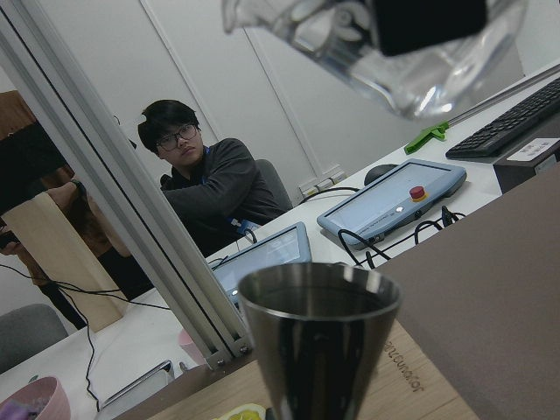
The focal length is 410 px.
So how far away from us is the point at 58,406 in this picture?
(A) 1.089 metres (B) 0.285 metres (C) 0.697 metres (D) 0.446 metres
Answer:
C
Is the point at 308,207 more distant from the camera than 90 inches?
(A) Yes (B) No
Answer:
B
